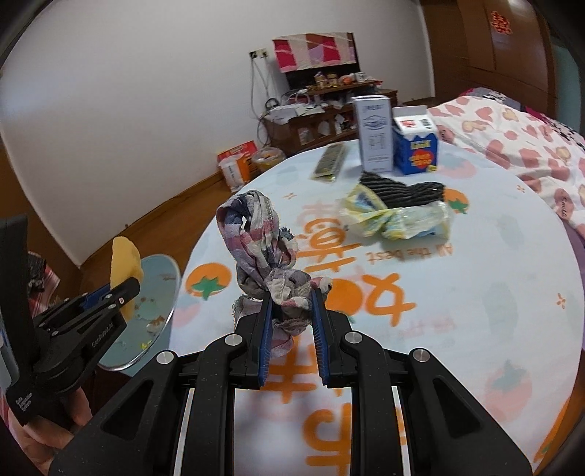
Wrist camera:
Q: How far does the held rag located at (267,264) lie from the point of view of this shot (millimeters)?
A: That's 126 millimeters.
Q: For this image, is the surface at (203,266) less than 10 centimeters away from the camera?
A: no
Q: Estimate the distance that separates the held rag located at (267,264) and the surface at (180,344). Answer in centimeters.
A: I'd say 16.1 centimeters.
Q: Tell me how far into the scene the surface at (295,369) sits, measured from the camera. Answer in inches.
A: I'd estimate 6.5 inches.
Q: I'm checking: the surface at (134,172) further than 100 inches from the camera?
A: no
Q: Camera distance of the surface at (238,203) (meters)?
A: Looks like 0.130 meters.
